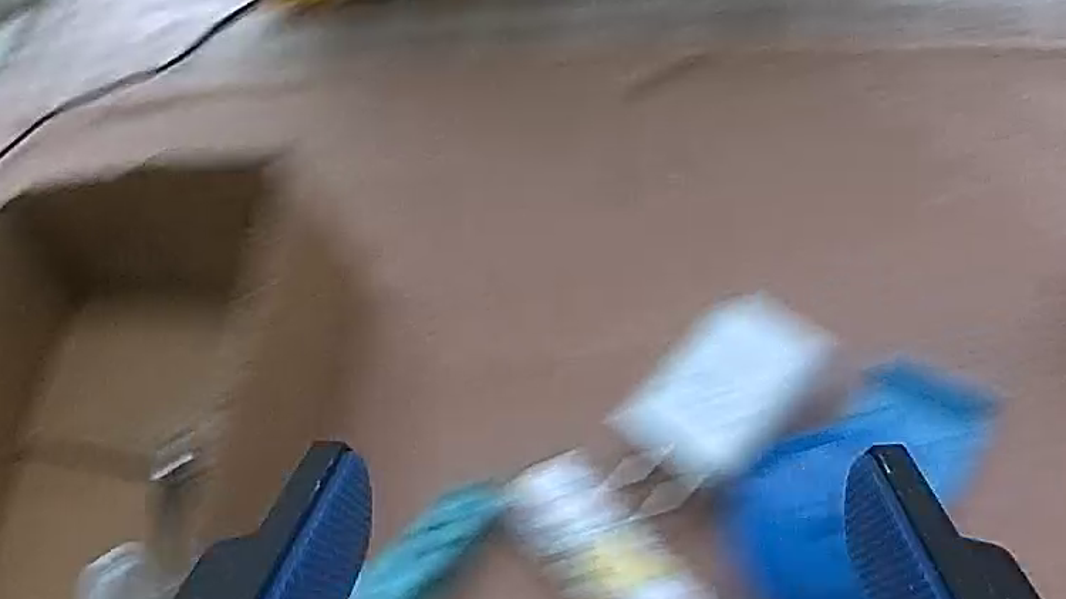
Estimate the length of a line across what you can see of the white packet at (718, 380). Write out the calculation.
Real span ≈ 3.9 cm
Edge pixels: (676, 342), (780, 437)
Apparent span = √((780 - 676)² + (437 - 342)²) = 141 px
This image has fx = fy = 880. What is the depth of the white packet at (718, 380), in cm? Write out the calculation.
Depth = focal length · real span / apparent span = 880 · 3.9 / 141 = 24.3 cm
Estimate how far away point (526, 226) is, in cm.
31.1
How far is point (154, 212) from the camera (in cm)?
29.9
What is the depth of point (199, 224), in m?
0.298
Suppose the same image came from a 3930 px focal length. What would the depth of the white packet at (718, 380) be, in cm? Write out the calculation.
Depth = focal length · real span / apparent span = 3930 · 3.9 / 141 = 108.7 cm
